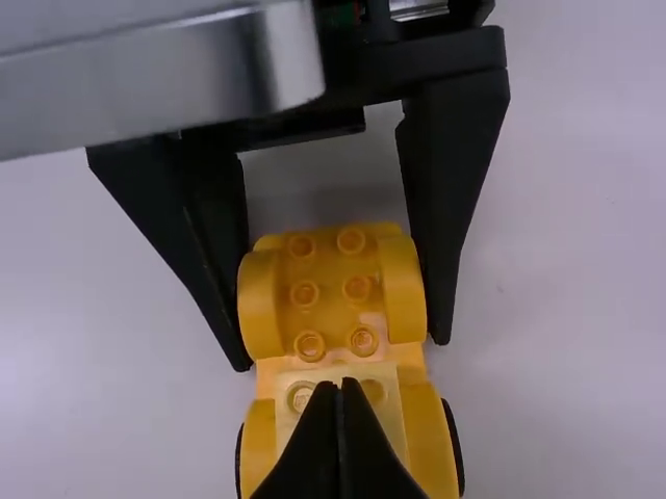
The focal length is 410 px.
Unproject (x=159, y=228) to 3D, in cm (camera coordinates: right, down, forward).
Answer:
(-4.6, -0.7, 10.8)

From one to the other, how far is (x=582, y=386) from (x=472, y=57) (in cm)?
10.4

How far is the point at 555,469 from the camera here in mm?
120

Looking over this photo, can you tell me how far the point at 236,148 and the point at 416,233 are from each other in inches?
2.66

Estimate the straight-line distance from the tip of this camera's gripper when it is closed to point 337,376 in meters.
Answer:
0.01

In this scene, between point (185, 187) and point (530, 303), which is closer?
point (185, 187)

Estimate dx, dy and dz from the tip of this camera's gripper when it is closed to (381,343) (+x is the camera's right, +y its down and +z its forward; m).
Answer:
(0.012, -0.010, 0.018)

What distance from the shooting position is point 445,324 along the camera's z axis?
0.13 metres

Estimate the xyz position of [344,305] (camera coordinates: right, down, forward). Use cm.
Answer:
(0.3, 1.4, 11.3)

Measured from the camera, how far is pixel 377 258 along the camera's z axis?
0.12 meters

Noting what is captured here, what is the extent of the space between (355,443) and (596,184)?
13.6 centimetres

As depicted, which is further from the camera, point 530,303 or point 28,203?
point 28,203

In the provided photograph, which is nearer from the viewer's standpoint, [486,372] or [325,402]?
[325,402]

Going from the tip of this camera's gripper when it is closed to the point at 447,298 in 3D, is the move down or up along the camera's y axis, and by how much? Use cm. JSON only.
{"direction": "up", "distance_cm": 2.1}

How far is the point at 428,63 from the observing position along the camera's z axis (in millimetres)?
88

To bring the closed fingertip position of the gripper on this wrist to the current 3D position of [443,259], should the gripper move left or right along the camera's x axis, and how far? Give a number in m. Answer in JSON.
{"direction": "right", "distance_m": 0.030}

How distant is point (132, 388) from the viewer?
0.14 meters

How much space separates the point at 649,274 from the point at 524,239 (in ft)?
0.14

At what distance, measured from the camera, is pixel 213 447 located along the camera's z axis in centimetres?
13.2

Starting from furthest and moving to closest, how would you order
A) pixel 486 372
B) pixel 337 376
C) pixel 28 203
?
pixel 28 203 → pixel 486 372 → pixel 337 376

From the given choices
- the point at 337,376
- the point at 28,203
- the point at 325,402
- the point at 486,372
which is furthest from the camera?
the point at 28,203

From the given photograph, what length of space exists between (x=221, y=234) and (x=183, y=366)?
2.05 inches

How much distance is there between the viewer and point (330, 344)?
0.11m

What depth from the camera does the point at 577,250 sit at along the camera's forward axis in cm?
14.1

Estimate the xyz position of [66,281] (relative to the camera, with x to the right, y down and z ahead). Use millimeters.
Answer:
(-104, 10, 156)

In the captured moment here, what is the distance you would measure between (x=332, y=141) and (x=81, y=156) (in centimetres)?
10.9

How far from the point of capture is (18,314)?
15.4cm
